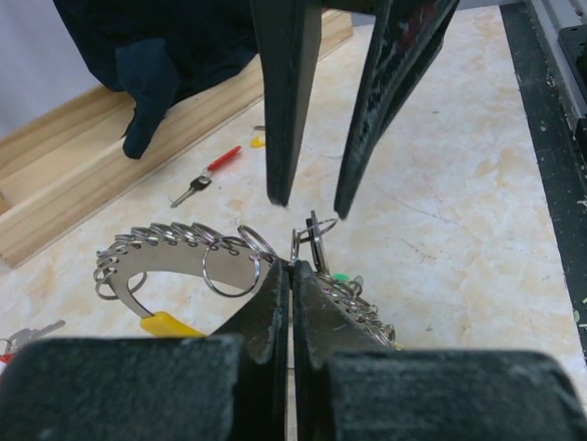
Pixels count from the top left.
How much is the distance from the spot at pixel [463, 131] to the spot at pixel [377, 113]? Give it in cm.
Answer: 32.8 cm
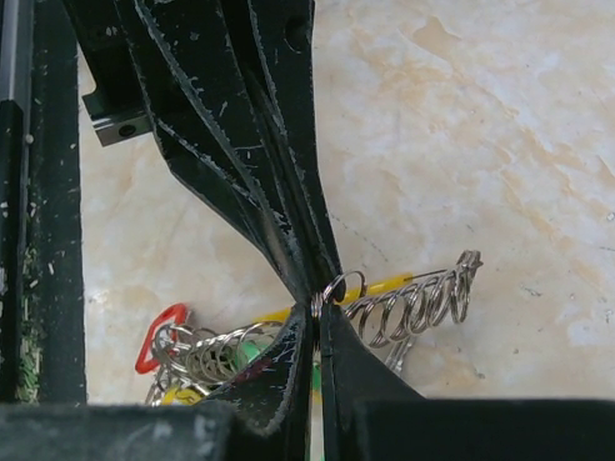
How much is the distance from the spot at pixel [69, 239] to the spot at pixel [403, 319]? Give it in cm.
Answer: 20.3 cm
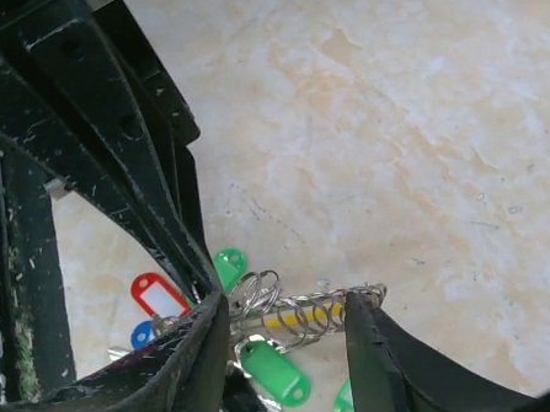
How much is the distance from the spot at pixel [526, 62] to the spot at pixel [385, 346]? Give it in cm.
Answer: 37.1 cm
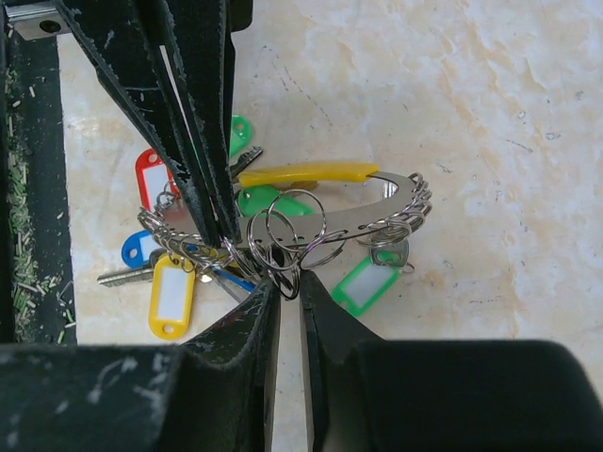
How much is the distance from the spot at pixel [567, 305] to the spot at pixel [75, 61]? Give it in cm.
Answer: 34.1 cm
